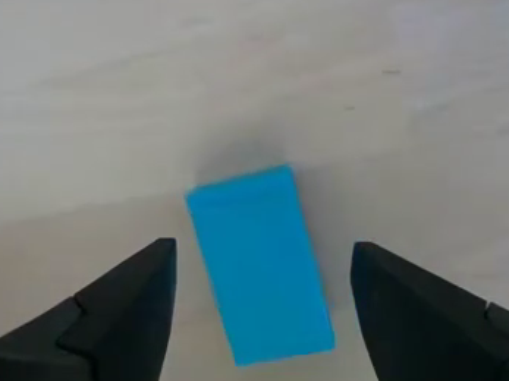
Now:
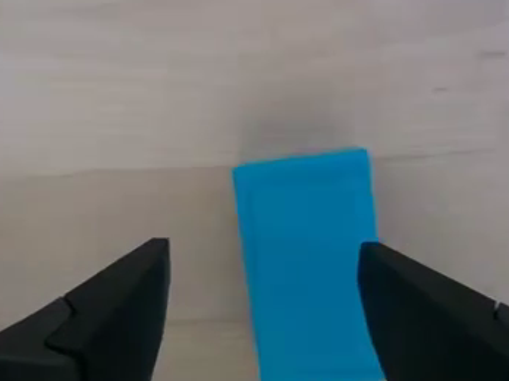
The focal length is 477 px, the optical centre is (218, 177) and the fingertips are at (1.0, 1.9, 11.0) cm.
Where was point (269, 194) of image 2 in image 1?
[219, 211]
